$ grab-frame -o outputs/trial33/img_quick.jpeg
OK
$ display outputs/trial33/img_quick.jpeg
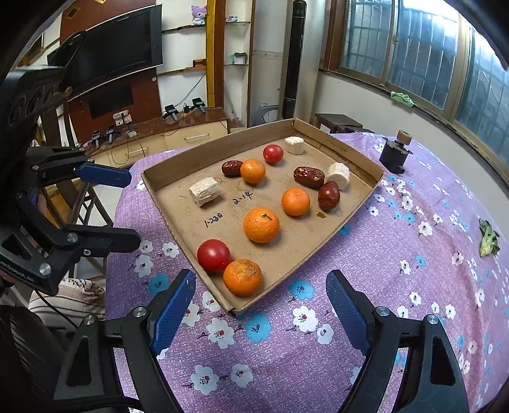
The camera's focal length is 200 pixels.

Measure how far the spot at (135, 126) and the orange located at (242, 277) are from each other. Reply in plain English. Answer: Straight-line distance, the spot at (135, 126) to the orange located at (242, 277): 2014 mm.
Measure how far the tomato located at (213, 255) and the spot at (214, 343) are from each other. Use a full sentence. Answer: The tomato located at (213, 255) and the spot at (214, 343) are 76 mm apart.
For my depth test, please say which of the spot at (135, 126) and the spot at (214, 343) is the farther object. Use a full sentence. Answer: Out of the spot at (135, 126) and the spot at (214, 343), the one further from the camera is the spot at (135, 126).
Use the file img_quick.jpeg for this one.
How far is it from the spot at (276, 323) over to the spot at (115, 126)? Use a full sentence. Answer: The distance separating the spot at (276, 323) and the spot at (115, 126) is roughly 2167 mm.
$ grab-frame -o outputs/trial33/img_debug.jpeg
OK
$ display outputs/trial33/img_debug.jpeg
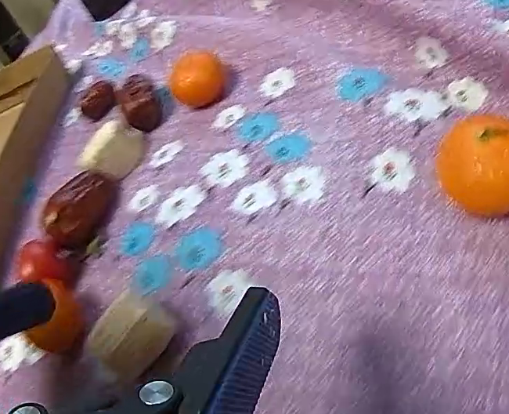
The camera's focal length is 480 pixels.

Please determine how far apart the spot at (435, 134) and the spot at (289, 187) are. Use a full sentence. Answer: The 3D distance between the spot at (435, 134) and the spot at (289, 187) comes to 66 mm.
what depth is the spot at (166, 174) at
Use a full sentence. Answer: From the lens, the spot at (166, 174) is about 254 mm away.
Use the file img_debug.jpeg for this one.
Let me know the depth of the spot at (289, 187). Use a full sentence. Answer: The distance between the lens and the spot at (289, 187) is 208 mm.
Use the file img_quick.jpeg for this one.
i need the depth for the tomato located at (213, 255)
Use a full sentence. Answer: The camera is separated from the tomato located at (213, 255) by 161 mm.
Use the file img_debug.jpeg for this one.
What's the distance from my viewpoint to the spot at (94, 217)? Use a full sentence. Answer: Seen from the camera, the spot at (94, 217) lies at a depth of 248 mm.
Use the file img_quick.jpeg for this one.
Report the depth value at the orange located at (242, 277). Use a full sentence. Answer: From the lens, the orange located at (242, 277) is about 151 mm away.
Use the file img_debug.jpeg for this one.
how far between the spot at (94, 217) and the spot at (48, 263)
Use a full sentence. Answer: A string stretched from the spot at (94, 217) to the spot at (48, 263) would measure 36 mm.
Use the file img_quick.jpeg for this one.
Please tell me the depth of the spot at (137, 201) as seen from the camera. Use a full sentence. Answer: The camera is separated from the spot at (137, 201) by 232 mm.
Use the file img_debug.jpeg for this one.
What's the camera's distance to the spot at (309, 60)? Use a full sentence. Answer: The camera is separated from the spot at (309, 60) by 248 mm.
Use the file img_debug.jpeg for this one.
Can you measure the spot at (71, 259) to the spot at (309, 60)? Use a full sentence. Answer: Measured point to point, the spot at (71, 259) and the spot at (309, 60) are 166 mm apart.
